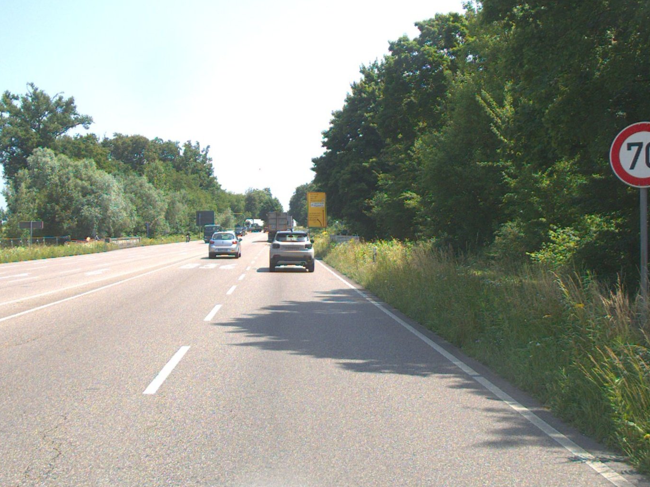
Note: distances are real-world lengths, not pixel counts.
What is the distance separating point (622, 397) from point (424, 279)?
33.5 feet

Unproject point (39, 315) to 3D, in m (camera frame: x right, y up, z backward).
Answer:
(-5.42, -1.31, -14.47)

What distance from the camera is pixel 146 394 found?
294 inches

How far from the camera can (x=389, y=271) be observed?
20.6m

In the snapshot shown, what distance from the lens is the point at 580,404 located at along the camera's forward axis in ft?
21.7

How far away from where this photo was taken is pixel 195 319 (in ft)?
45.3

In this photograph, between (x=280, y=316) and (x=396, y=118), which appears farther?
(x=396, y=118)

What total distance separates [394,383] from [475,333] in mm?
2399

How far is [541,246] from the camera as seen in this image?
30.8 m

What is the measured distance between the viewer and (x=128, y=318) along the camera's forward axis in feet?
45.7

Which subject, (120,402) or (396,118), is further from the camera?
(396,118)

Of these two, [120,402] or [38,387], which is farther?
[38,387]

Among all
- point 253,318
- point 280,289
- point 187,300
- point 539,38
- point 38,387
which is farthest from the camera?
point 280,289

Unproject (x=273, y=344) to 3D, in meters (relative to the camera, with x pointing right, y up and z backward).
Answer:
(-0.73, -1.35, -10.84)

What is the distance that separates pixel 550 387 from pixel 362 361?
106 inches

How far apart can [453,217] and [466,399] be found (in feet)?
117

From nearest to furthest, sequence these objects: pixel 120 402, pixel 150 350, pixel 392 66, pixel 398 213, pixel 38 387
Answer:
pixel 120 402 < pixel 38 387 < pixel 150 350 < pixel 392 66 < pixel 398 213

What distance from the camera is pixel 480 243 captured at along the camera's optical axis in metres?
43.3

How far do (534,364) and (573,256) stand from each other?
1642 centimetres

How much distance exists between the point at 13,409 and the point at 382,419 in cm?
324

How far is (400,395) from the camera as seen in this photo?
744cm

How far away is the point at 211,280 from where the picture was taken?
25635 millimetres

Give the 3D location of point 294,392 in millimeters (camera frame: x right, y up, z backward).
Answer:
(-297, -1393, -7550)
